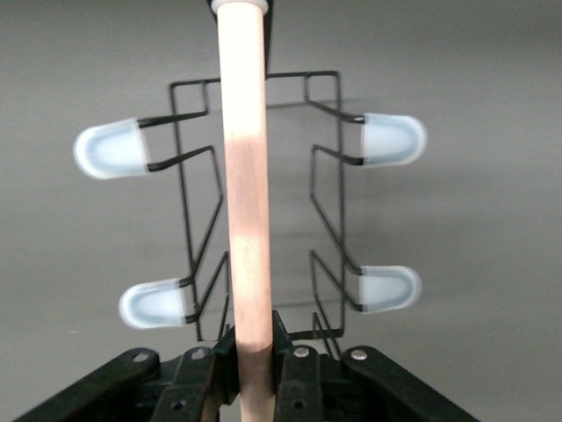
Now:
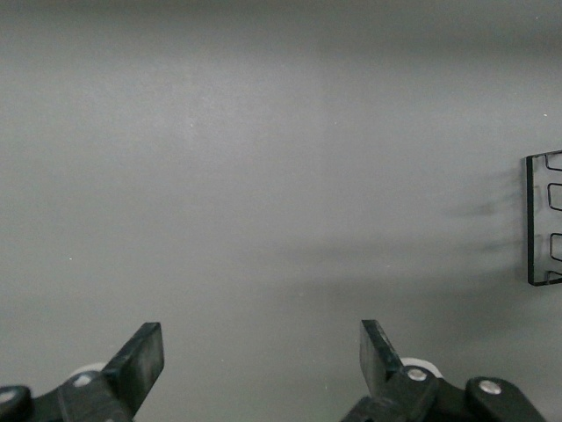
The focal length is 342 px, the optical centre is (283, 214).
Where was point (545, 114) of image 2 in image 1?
out of view
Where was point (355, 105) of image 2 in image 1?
[456, 126]
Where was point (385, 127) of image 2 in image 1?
[499, 157]
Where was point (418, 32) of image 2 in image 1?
out of view
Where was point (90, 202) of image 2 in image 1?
[88, 264]
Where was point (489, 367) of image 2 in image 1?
out of view
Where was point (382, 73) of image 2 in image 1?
[501, 76]
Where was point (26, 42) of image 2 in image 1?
out of view
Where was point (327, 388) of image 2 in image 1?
out of view
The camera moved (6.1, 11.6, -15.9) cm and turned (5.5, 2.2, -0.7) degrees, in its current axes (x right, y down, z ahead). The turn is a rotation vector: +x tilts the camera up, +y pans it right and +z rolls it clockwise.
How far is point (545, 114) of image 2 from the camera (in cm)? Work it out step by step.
Same point in image 1: out of view, so can't triangulate
Estimated depth: about 55.4 cm
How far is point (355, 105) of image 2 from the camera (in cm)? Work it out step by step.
Same point in image 1: (456, 126)
Lens distortion: small
Without the rotation = (456, 126) rotated by (-5.5, -2.2, 0.7) degrees = (438, 163)
Disparity in x = 438 - 355 = 83 px
Pixels from centre = 438 - 283 = 155 px
Depth = (focal length * move right - pixels from centre * move ahead) / disparity = (342 * 6.1 - 155 * (-15.9)) / 83 = (2086.2 - (-2464.5)) / 83 = 4550.7 / 83 = 54.8 cm
